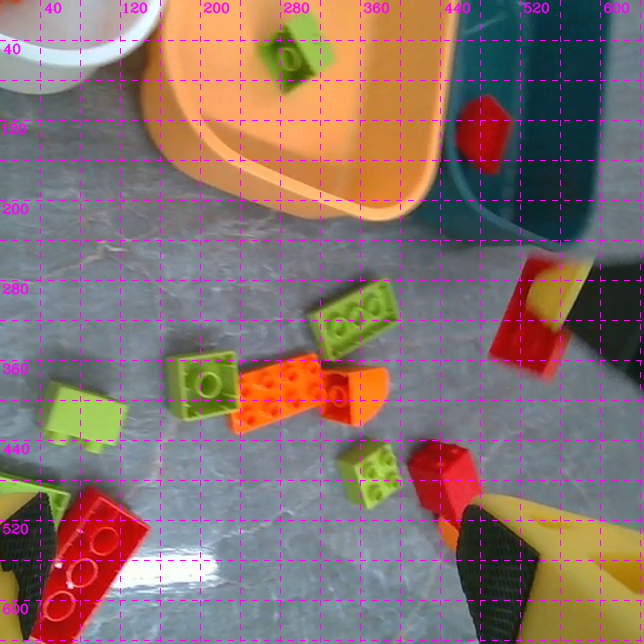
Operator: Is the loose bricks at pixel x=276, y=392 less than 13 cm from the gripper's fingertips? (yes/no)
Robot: no
